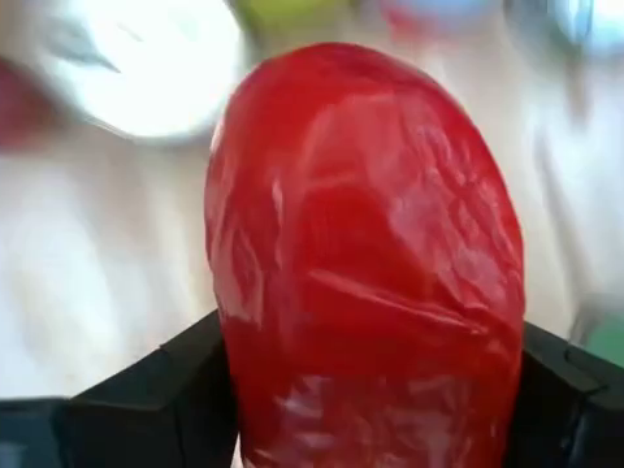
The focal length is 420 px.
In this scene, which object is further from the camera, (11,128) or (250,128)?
(11,128)

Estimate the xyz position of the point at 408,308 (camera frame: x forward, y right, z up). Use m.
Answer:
(0.064, 0.015, -0.011)

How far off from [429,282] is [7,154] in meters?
0.237

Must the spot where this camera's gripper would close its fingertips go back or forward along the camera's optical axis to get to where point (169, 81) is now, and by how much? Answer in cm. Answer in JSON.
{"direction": "forward", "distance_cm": 7.8}

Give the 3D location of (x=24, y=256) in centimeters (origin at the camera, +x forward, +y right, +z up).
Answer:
(21.7, -14.9, -1.2)

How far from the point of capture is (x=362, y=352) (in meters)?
0.065

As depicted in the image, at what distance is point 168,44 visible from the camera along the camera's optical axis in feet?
0.612

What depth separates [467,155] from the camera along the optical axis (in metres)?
0.067

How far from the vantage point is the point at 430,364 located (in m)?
0.065

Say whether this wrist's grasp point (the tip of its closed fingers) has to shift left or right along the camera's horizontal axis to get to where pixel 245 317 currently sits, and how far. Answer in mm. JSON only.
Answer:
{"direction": "left", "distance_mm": 22}

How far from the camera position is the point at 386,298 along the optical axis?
64mm

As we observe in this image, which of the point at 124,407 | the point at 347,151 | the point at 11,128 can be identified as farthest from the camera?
the point at 11,128

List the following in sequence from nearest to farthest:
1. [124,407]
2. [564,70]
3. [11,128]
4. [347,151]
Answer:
[124,407] → [347,151] → [11,128] → [564,70]

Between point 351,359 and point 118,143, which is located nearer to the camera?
point 351,359

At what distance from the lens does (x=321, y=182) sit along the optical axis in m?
0.064

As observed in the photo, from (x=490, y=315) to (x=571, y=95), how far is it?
250 mm

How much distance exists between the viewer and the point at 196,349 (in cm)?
7.3

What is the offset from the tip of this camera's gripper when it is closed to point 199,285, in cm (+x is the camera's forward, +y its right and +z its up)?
(11.9, -7.2, -0.8)

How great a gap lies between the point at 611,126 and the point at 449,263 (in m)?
0.265

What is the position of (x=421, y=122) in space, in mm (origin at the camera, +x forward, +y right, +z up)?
(66, 17, 17)

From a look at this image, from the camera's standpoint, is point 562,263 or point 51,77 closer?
point 51,77

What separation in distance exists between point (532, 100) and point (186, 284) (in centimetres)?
22.9

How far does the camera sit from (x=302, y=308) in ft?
0.212

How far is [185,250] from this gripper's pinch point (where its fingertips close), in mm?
143

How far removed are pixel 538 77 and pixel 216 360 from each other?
0.868 ft

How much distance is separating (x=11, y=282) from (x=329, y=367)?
218mm

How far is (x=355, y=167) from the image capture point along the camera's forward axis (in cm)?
6.4
